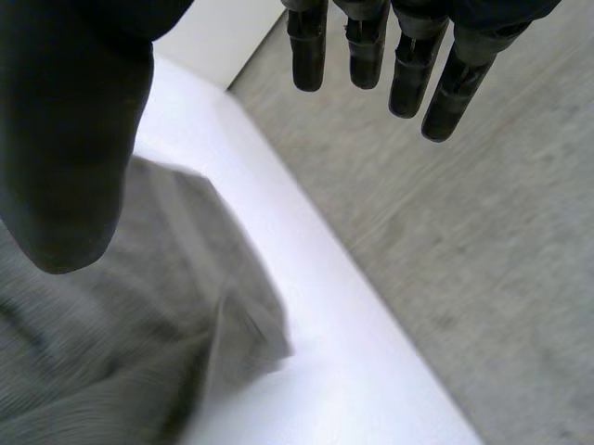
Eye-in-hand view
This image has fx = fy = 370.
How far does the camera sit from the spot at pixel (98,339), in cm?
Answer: roughly 24.1 cm
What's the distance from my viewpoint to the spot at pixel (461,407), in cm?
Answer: roughly 57.9 cm
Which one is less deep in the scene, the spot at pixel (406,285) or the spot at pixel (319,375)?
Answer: the spot at pixel (319,375)
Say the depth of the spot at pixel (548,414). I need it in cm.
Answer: roughly 51.4 cm
